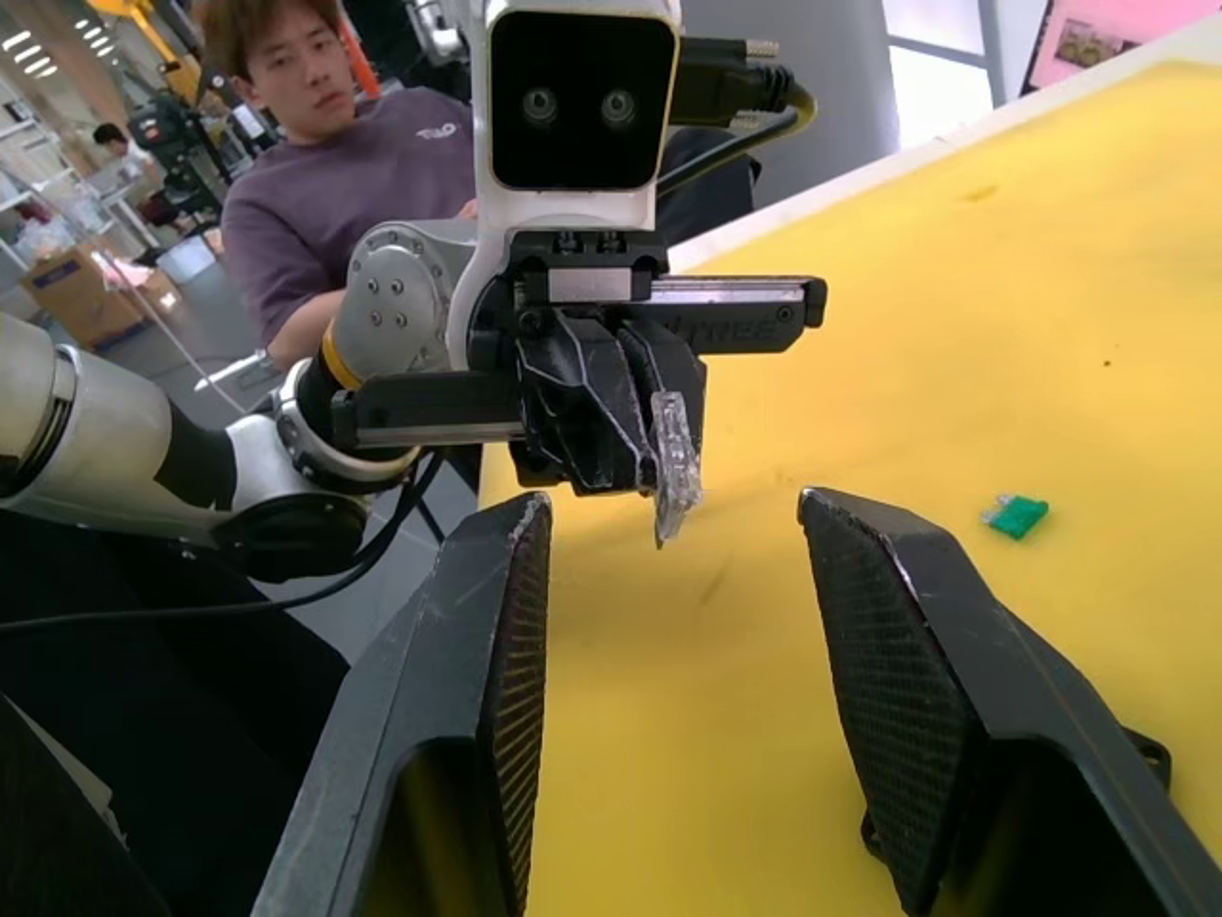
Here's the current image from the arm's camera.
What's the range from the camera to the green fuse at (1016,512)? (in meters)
0.276m.
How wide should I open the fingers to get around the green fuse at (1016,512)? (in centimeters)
1.9cm.
